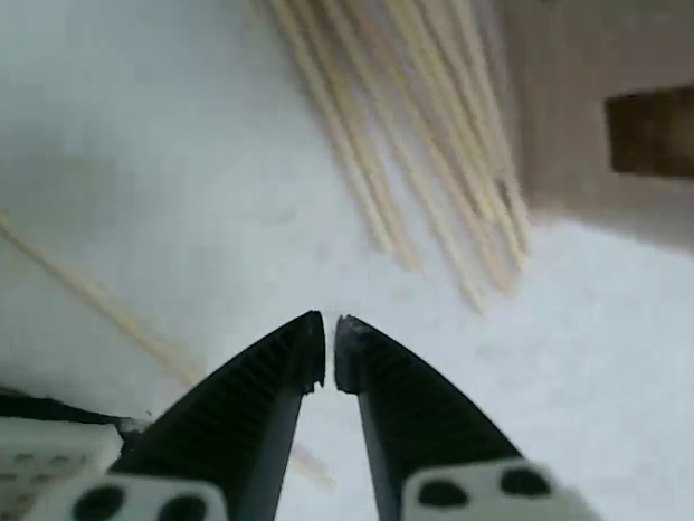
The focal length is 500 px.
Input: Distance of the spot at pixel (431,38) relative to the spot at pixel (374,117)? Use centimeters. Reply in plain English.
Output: About 3.7 cm.
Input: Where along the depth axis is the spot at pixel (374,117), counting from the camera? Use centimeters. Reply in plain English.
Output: Depth: 19.5 cm.
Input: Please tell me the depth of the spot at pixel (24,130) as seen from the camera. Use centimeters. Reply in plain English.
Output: Looks like 17.5 cm.
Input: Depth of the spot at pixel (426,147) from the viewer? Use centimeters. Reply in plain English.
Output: I'd say 20.1 cm.
